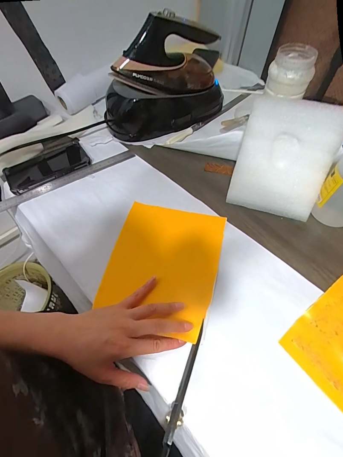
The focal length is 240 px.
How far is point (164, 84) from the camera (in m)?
0.472
